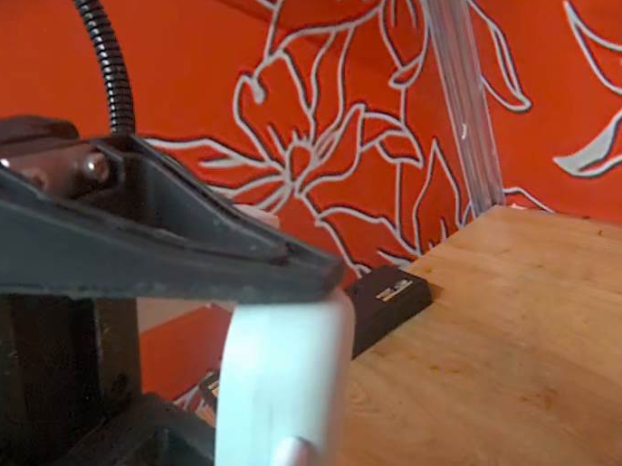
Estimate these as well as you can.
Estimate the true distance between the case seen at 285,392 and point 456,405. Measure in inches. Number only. 15.8
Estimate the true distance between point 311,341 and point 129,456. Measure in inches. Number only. 3.2
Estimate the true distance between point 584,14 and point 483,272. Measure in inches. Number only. 10.4
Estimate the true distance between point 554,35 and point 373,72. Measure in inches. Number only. 8.0
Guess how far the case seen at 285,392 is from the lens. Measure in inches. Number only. 5.0
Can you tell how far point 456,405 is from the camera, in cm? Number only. 49.1
